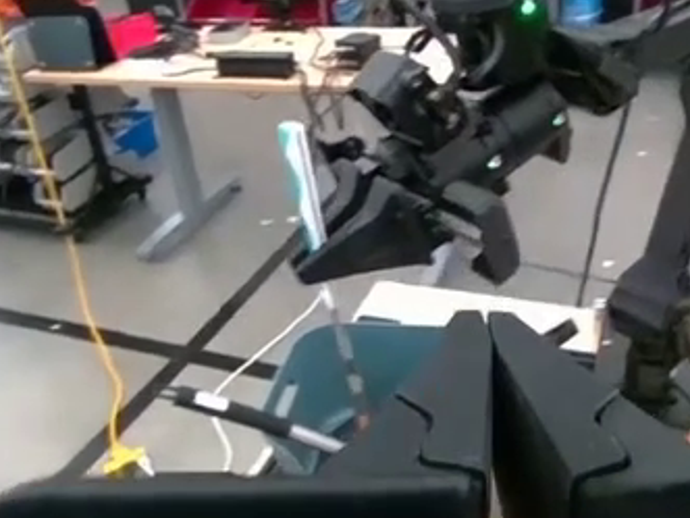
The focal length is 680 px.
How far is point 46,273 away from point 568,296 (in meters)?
2.107

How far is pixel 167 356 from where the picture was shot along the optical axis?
93.24 inches

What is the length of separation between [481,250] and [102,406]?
2048 millimetres

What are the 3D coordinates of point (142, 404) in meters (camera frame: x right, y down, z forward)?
(-0.615, 0.447, 2.180)

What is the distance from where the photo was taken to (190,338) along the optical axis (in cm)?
244.4

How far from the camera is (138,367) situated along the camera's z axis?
2344mm

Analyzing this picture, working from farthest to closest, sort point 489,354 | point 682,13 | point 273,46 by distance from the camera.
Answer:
point 273,46
point 682,13
point 489,354

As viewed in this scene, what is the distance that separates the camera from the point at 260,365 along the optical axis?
226.9 cm

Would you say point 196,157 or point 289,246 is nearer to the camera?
point 289,246

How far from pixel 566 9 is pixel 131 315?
305.0cm

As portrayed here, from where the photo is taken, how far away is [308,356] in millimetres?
747

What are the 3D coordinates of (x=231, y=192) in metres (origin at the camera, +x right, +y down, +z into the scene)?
(-0.542, -0.328, 3.372)

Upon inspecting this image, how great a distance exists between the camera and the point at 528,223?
110.67 inches

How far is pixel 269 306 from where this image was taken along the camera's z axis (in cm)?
255.0

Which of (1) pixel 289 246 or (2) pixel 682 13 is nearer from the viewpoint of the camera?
(2) pixel 682 13

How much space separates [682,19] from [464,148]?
248mm

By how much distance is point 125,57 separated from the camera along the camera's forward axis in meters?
2.606

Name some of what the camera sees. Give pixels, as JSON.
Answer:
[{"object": "knife", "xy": [300, 184]}]
